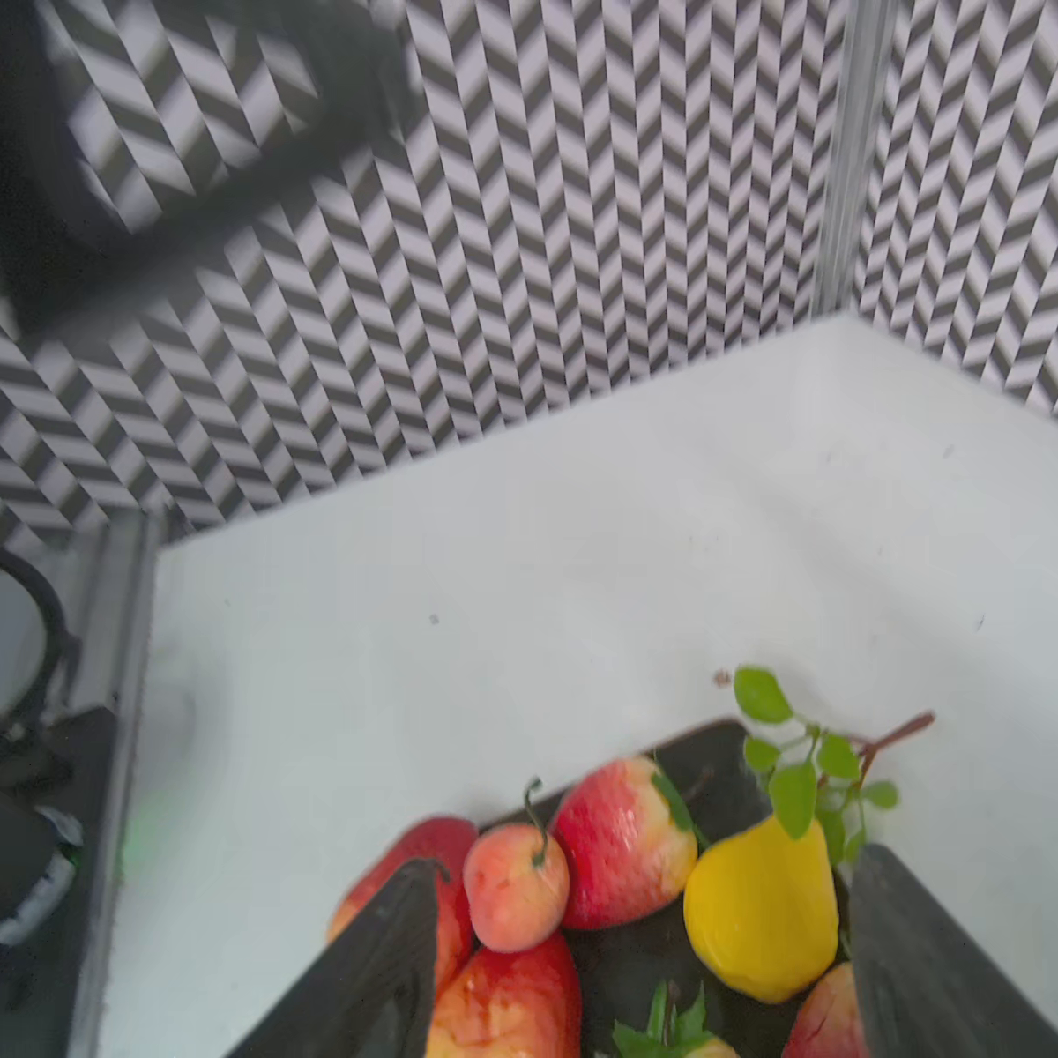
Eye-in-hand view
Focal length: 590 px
Prompt: To guard the yellow lemon seen at [759, 887] against a sideways collision with the red fruit seen at [442, 839], on which side of the yellow lemon seen at [759, 887] should a bumper go, left or right?
Response: Left.

Prompt: If a pointer moved straight across the picture from left to right, would it pass the red fruit seen at [442, 839] before the yellow lemon seen at [759, 887]?
Response: Yes.

